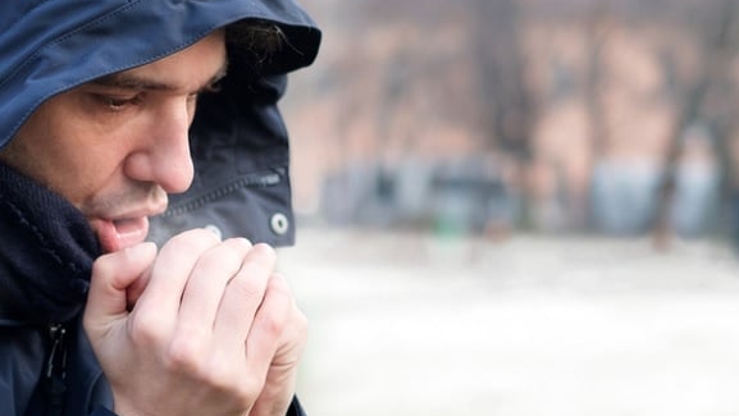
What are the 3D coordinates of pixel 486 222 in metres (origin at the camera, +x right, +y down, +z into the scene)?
(3.18, 0.39, 36.91)

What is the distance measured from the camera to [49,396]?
5.04 feet

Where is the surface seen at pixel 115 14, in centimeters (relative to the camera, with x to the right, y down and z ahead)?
(-27, -20, 141)

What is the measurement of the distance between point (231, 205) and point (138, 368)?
2.04 feet

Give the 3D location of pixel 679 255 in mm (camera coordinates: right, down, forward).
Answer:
(6906, 1068, 30394)

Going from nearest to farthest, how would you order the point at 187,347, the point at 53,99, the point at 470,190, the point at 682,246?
1. the point at 187,347
2. the point at 53,99
3. the point at 682,246
4. the point at 470,190

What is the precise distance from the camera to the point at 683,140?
3372 centimetres

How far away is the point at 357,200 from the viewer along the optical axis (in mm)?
49968

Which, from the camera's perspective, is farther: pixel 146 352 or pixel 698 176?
pixel 698 176

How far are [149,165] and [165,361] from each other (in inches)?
14.7

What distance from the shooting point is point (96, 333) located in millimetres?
1371

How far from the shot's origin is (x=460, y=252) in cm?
3160

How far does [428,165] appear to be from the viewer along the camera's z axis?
4906cm

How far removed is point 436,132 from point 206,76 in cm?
4585

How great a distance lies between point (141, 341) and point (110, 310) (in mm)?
110

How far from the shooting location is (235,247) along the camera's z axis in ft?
4.42

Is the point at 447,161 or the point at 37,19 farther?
the point at 447,161

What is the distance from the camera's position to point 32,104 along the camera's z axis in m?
1.33

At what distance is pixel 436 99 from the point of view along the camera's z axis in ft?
122

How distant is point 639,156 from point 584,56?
48.1 feet

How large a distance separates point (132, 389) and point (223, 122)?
0.71 m

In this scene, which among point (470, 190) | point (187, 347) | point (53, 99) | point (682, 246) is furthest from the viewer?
point (470, 190)

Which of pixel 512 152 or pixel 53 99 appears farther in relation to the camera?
pixel 512 152
